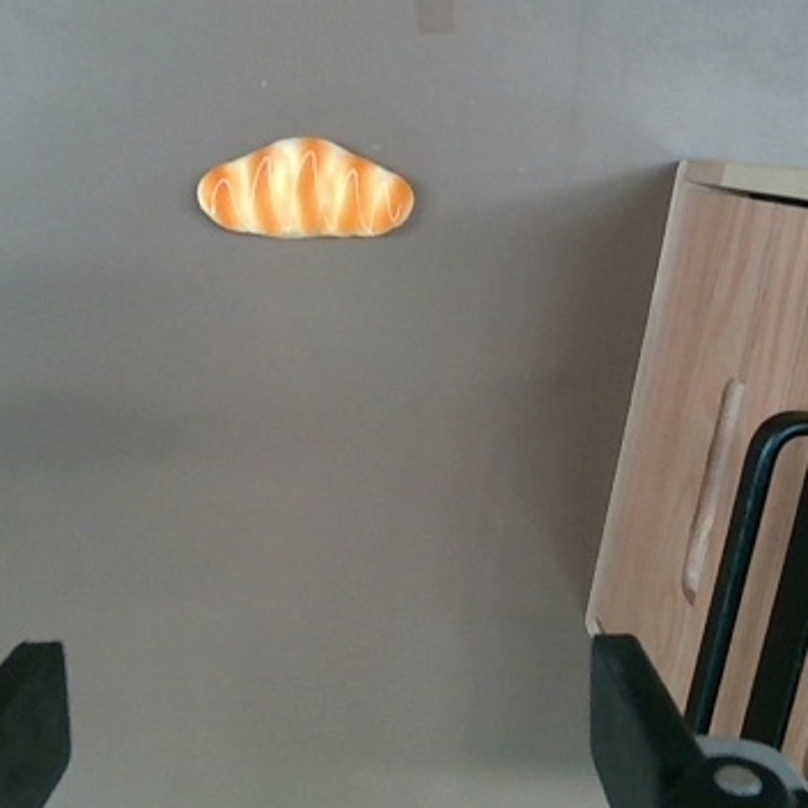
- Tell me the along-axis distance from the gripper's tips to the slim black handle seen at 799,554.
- Approx. 18.9 cm.
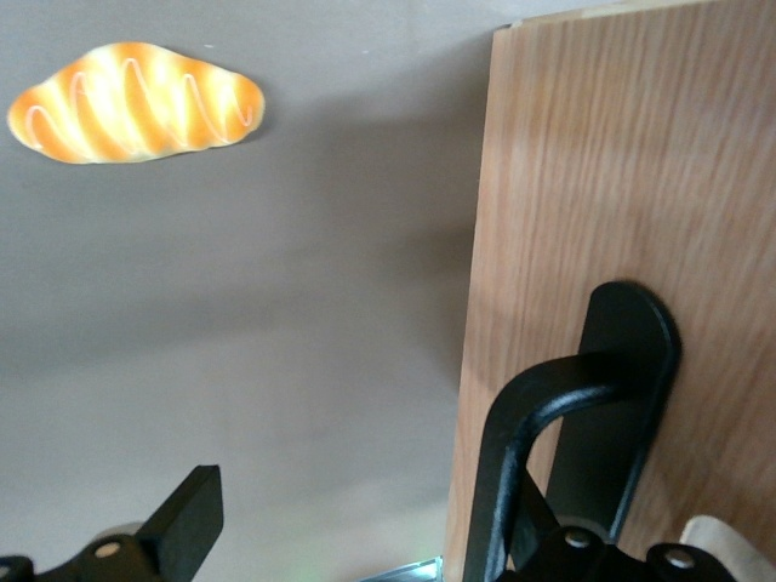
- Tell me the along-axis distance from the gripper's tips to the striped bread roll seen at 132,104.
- Approx. 11.8 cm.
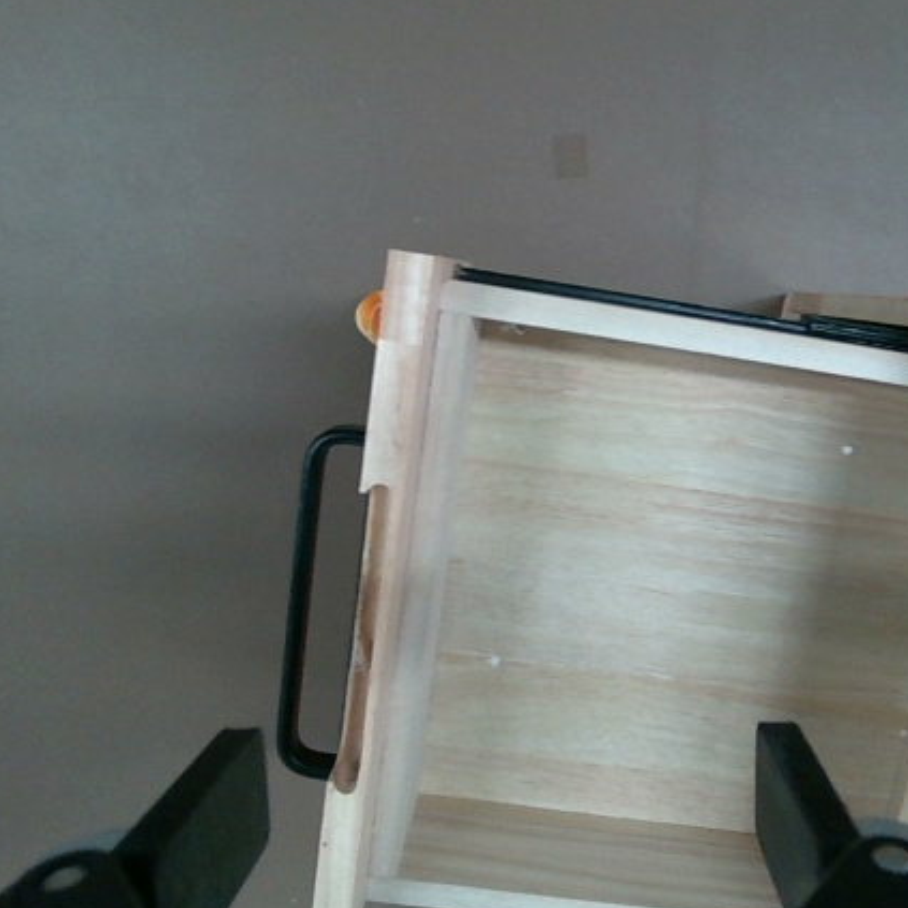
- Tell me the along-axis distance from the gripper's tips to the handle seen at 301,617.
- Approx. 20.3 cm.
